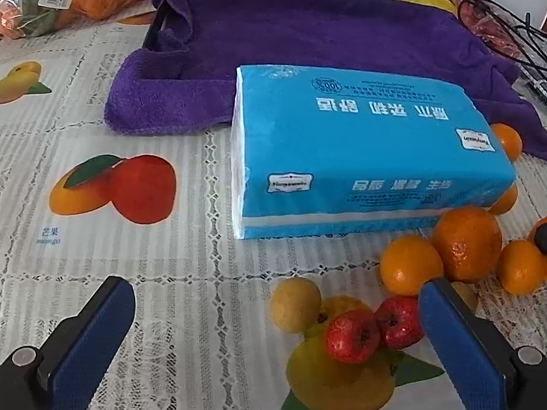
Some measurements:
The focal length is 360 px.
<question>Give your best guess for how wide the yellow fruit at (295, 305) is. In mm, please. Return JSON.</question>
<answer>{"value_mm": 24}</answer>
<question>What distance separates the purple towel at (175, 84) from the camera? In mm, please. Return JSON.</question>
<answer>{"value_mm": 212}</answer>
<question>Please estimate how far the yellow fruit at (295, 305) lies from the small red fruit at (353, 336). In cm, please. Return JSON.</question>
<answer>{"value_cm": 2.9}</answer>
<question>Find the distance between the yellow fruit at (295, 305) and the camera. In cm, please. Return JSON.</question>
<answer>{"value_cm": 15.1}</answer>
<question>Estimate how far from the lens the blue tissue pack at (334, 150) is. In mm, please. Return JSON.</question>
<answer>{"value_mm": 158}</answer>
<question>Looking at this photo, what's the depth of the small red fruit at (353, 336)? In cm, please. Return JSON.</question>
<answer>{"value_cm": 14.1}</answer>
